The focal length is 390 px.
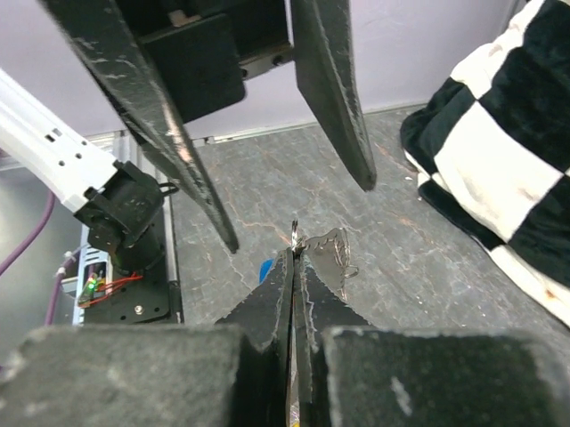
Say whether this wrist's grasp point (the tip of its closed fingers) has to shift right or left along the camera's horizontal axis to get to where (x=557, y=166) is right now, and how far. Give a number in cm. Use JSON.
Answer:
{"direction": "right", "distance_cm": 31.1}

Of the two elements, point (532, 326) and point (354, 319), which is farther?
point (532, 326)

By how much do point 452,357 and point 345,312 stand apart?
5.5 centimetres

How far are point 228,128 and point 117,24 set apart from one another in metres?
0.66

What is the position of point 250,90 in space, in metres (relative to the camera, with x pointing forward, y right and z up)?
(0.735, -0.065, 0.235)

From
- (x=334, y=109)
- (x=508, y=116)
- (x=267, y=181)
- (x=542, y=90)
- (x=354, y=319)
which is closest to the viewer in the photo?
(x=354, y=319)

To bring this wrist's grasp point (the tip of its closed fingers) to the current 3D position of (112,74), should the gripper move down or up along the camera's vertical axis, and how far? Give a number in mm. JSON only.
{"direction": "up", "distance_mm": 64}

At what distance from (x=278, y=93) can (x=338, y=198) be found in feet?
0.92

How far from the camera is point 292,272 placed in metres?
0.12

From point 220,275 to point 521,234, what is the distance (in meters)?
0.39

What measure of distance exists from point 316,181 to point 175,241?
0.24 m

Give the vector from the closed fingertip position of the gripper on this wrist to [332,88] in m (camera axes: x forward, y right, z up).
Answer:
(0.003, 0.015, 0.067)

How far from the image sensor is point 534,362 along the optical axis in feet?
0.10

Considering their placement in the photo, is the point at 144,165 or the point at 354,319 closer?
the point at 354,319

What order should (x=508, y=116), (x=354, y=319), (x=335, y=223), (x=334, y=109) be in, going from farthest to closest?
(x=335, y=223) → (x=508, y=116) → (x=334, y=109) → (x=354, y=319)

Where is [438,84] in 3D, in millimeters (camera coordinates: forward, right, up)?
(835, 339, 286)

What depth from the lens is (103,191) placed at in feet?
1.37

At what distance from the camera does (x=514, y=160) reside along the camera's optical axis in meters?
0.46

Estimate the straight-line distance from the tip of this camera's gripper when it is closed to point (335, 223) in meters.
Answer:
0.42

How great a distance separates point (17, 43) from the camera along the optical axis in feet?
1.93

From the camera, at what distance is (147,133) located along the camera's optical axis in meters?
0.14

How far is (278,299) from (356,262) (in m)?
0.44

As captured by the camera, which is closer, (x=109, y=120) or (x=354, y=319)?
(x=354, y=319)

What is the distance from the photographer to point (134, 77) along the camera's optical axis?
13.4 cm

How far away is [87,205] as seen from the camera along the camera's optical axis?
40.5 centimetres

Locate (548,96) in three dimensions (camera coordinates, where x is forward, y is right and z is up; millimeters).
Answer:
(431, 304, 135)

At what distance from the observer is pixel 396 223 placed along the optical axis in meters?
0.56
